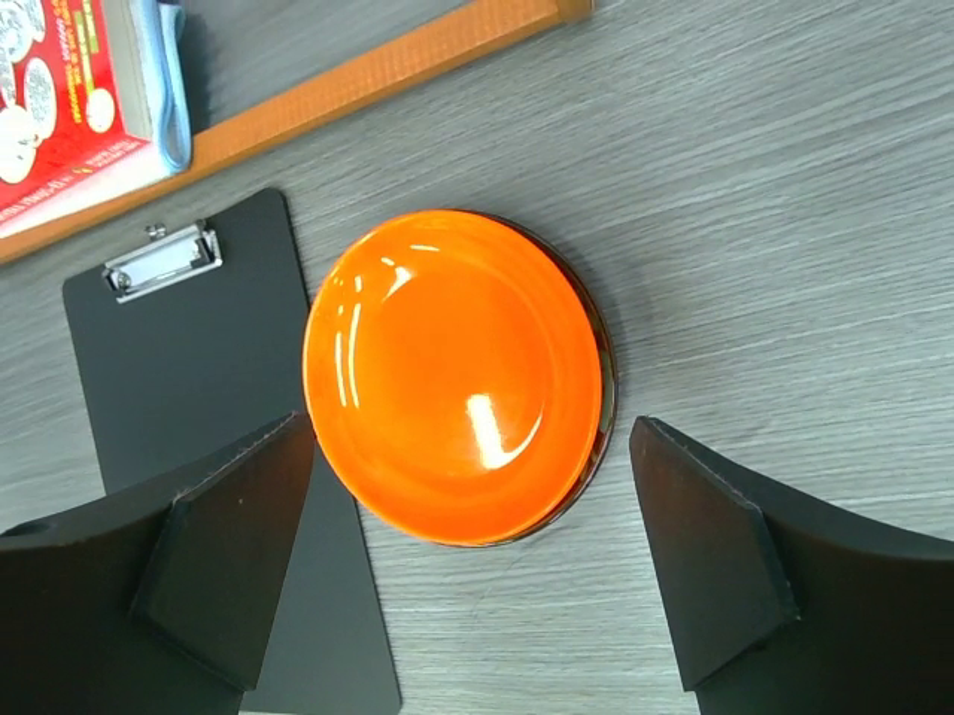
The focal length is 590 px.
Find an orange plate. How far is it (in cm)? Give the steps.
Pixel: (452, 368)
Edge pixels: (452, 212), (452, 542)
Size in the image = 542 - 212 = 330 px
Real size: about 14.6 cm
Depth = focal length * real size / size in the image = 590 * 14.6 / 330 = 26.1 cm
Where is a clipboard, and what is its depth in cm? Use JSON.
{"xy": [187, 328], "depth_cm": 36.3}
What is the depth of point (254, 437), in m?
0.124
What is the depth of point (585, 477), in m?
0.247
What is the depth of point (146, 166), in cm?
32.4
